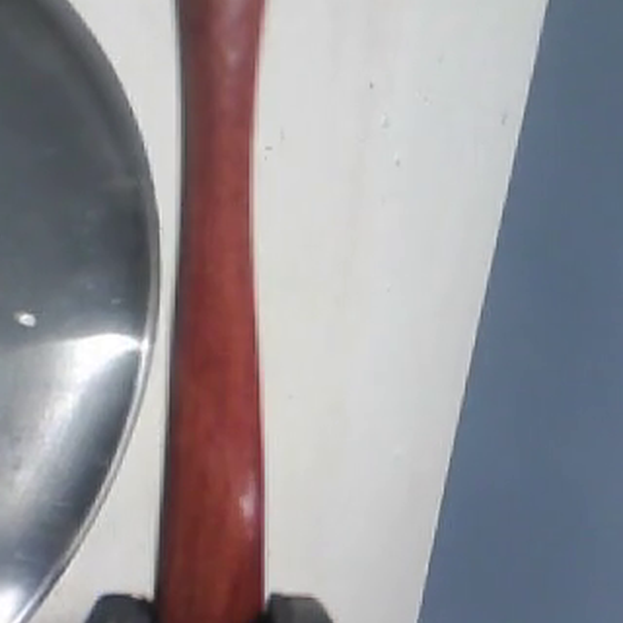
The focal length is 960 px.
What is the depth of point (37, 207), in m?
0.23
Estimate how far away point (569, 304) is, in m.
0.77
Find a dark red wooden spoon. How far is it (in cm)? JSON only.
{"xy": [213, 331], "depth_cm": 11.0}
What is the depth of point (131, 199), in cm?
24.2
